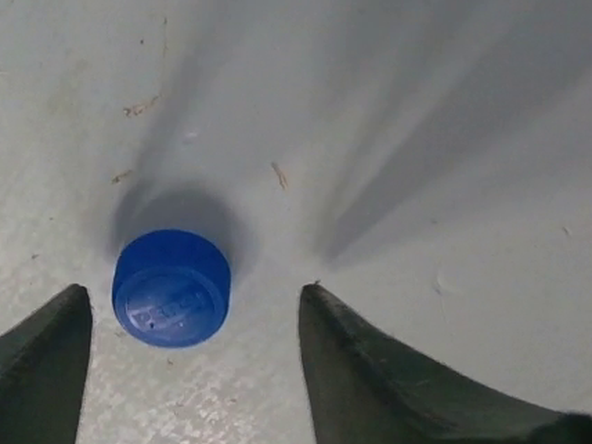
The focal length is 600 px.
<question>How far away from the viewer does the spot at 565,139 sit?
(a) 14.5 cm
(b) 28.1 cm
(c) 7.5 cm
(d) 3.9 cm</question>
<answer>a</answer>
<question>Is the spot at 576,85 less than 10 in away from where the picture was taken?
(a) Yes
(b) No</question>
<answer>a</answer>
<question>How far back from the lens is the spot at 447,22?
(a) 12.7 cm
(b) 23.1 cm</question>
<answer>a</answer>
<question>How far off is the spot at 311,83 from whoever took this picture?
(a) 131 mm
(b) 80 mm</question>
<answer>a</answer>
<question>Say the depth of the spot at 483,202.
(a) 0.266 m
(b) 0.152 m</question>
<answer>b</answer>
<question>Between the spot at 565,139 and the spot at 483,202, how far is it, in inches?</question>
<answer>0.9 in</answer>
